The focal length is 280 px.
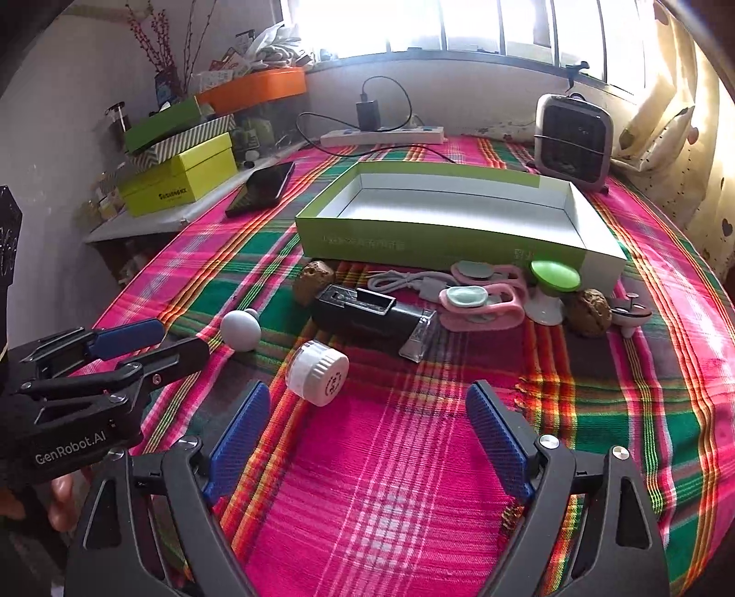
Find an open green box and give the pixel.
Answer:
[450,220]

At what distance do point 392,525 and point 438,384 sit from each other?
0.227 feet

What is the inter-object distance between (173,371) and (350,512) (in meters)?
0.10

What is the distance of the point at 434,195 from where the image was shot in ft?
0.90

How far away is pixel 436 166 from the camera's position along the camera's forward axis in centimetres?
26.4

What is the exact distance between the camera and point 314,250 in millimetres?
208

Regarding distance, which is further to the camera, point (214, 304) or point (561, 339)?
point (214, 304)

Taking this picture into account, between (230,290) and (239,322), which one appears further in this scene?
(230,290)

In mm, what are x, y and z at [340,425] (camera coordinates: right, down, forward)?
(-11, 53, 121)

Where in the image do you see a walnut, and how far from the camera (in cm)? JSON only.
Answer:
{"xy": [589, 312], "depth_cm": 12.0}

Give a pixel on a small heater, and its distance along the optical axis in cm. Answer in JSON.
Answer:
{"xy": [574, 137], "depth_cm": 24.6}

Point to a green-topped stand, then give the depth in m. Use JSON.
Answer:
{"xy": [551, 285], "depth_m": 0.128}

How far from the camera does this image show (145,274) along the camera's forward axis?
25.7 centimetres

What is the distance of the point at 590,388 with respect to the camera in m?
0.11

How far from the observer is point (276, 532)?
0.09m

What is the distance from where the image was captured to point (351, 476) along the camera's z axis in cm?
10.3

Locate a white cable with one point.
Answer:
(404, 280)

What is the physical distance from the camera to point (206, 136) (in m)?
0.40

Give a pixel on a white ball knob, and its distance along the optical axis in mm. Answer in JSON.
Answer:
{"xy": [240, 331], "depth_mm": 149}

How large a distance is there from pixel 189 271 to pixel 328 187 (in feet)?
0.52

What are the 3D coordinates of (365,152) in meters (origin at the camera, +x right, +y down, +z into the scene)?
(0.001, -0.275, 0.447)

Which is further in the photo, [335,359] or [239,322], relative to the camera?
[239,322]
